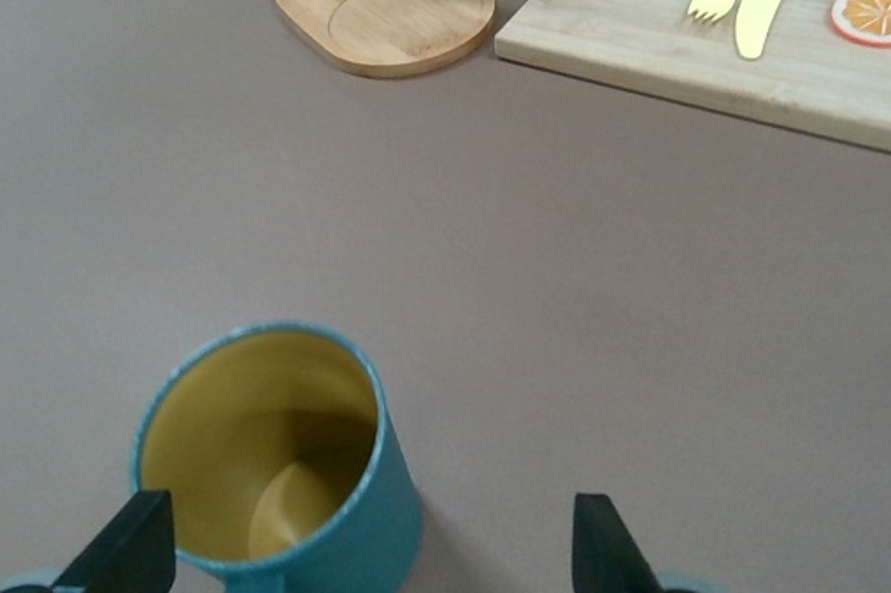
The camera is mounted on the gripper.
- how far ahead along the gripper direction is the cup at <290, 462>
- 13.5 cm
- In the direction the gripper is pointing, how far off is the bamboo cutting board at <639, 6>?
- 32.2 cm
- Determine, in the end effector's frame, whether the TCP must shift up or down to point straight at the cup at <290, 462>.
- down
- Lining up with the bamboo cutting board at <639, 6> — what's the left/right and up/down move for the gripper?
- 16.3 cm to the right, 22.1 cm up
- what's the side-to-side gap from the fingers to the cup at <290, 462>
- 4.6 cm to the left
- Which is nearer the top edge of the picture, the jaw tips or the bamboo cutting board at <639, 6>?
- the bamboo cutting board at <639, 6>
